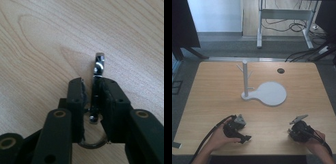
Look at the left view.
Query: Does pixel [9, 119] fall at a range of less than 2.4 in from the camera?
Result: No
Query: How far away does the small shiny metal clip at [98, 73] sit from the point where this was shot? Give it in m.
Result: About 0.098 m
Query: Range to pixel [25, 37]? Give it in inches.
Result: About 4.5 in
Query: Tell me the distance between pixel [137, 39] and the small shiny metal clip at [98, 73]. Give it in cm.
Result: About 4.9 cm
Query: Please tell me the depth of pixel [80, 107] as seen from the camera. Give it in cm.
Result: About 7.1 cm
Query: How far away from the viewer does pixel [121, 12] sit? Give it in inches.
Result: About 4.8 in
